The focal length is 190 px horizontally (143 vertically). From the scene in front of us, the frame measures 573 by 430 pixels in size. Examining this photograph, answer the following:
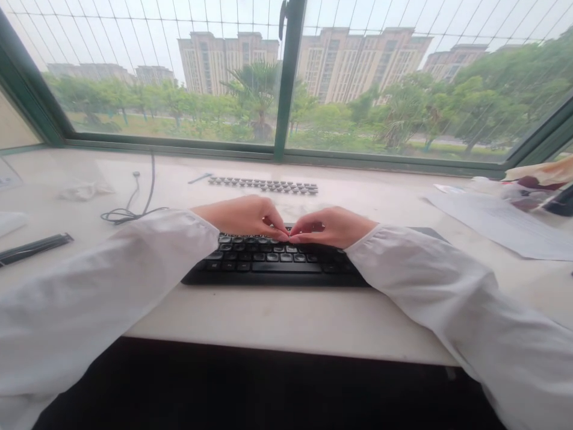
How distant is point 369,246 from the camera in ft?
0.735

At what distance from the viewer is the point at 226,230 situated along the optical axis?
22.5 cm

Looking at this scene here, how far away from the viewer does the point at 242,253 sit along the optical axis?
0.856 feet

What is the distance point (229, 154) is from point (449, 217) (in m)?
0.755

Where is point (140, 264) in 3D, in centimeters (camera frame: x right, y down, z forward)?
(-13.6, 6.1, 16.5)

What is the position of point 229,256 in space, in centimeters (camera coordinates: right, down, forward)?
(-7.8, 7.6, 25.2)

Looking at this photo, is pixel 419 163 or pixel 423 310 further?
pixel 419 163

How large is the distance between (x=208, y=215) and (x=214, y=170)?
18.45 inches

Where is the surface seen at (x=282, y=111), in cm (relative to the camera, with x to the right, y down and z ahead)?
(-1.6, -45.3, 61.3)

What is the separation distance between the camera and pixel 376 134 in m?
5.006

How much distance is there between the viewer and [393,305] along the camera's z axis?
0.763 ft

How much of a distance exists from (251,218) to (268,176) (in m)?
0.408

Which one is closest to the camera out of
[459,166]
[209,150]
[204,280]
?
[204,280]

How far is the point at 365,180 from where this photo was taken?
2.173ft

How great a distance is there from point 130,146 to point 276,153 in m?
0.602

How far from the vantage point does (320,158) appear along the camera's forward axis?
78.3 centimetres

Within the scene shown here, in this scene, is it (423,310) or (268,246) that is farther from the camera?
(268,246)

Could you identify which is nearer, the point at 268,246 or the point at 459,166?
the point at 268,246

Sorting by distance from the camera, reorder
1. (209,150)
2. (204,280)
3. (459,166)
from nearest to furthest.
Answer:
(204,280) < (209,150) < (459,166)

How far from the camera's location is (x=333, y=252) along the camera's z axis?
0.926ft

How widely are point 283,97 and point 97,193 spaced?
629 millimetres

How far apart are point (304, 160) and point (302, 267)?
665 mm

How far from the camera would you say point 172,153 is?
72.6 centimetres
